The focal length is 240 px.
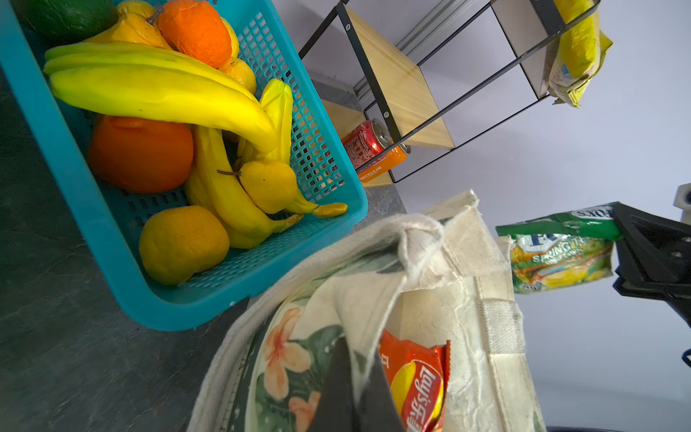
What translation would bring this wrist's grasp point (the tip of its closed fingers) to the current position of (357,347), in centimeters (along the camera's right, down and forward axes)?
(0.3, -1.3, -2.0)

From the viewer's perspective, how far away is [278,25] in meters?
0.328

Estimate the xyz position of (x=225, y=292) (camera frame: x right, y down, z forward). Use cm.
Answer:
(-8.5, 5.1, 16.6)

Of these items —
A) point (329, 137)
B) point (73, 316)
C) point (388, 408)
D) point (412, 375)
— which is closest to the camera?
point (388, 408)

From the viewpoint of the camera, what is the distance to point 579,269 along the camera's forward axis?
0.245 metres

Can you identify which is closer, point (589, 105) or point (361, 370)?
point (361, 370)

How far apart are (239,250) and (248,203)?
0.058 metres

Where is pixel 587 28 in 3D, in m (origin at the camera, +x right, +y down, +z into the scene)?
(0.212, -0.154, 0.216)

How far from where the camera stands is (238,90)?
21.4 centimetres

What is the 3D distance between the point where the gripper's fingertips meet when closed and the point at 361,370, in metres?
0.027

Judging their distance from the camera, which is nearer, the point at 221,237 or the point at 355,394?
the point at 355,394

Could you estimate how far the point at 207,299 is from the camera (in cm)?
15.7

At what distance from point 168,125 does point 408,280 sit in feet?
0.766

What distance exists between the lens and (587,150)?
50.3cm

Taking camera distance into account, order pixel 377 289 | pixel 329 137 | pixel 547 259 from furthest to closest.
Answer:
pixel 329 137 > pixel 547 259 > pixel 377 289

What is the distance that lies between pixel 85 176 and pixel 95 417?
16.5 centimetres

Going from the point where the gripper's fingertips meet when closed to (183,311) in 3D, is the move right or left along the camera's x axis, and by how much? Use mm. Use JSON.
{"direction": "left", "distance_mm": 99}

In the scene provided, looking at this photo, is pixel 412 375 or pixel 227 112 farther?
pixel 227 112

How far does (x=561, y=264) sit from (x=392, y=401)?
272mm

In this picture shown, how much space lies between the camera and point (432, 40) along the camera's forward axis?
1.955ft

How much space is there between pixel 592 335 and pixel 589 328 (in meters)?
0.017

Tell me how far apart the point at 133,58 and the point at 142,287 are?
0.494ft

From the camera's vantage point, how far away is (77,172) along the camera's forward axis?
13.3 centimetres

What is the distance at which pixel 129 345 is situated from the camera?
198mm

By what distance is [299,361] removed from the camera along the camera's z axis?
9.4 cm

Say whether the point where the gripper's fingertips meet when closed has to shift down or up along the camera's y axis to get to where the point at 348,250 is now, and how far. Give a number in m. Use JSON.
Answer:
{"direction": "up", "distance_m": 0.034}

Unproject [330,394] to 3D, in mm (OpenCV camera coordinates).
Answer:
(-5, 45, 64)
